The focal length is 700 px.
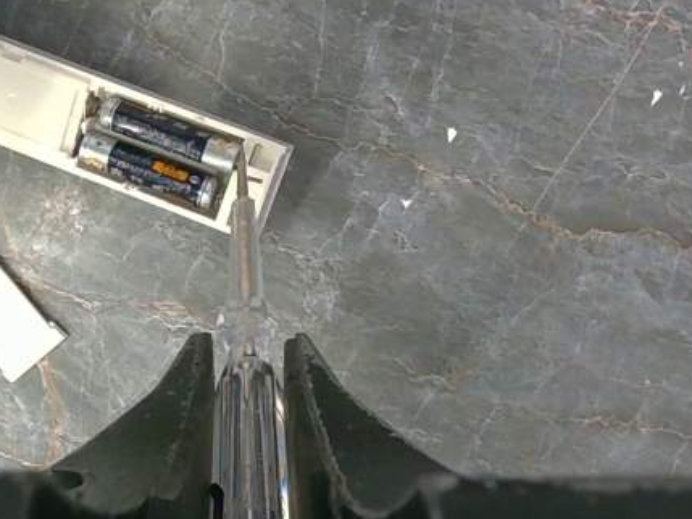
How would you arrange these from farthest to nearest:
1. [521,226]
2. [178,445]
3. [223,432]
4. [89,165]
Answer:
[521,226] > [89,165] > [223,432] > [178,445]

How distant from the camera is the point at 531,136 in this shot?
213 mm

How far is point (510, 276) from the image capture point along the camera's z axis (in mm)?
220

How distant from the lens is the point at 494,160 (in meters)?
0.215

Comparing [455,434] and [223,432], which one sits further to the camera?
[455,434]

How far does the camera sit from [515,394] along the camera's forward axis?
0.742 ft

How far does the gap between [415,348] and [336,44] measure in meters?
0.097

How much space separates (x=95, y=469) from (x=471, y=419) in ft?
0.557

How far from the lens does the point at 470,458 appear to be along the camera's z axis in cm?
23.0

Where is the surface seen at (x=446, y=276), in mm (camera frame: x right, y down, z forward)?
(30, 5, 221)

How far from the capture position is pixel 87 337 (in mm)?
227

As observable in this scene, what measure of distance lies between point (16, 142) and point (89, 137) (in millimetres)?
22

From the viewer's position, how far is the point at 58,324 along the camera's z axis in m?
0.227

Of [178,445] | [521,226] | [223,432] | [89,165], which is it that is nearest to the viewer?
[178,445]

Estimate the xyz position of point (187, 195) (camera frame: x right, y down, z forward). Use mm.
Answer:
(-46, -18, 197)

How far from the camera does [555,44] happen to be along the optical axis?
0.685 ft

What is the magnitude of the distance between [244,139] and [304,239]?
39 mm

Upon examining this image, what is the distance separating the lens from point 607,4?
0.207 meters

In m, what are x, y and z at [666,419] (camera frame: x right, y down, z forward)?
(0.097, 0.049, 0.226)

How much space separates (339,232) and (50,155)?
0.090 metres

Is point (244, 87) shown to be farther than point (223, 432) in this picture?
Yes

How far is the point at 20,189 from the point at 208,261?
68 mm
